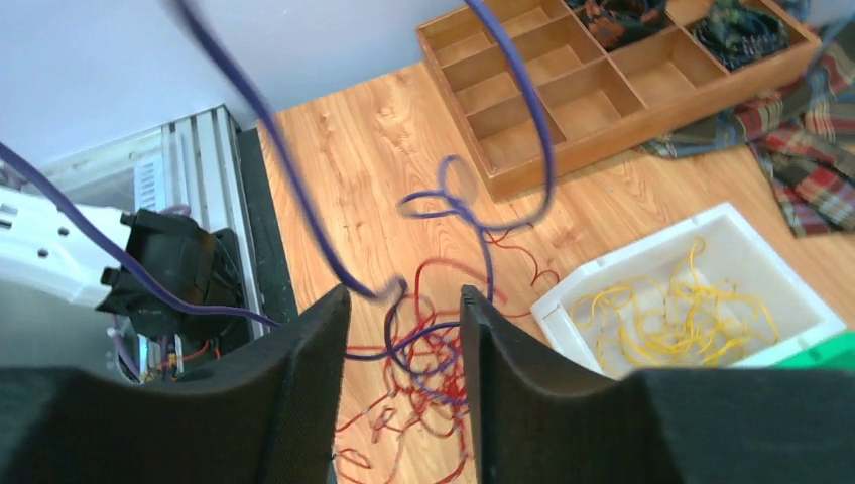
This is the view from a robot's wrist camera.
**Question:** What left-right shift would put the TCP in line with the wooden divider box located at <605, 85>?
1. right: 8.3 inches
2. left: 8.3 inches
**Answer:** 1

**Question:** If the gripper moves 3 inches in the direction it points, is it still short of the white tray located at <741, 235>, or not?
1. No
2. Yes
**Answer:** 2

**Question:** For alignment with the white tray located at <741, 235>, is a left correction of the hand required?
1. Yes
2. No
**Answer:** 2

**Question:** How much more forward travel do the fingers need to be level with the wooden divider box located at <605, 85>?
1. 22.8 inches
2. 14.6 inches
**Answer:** 2

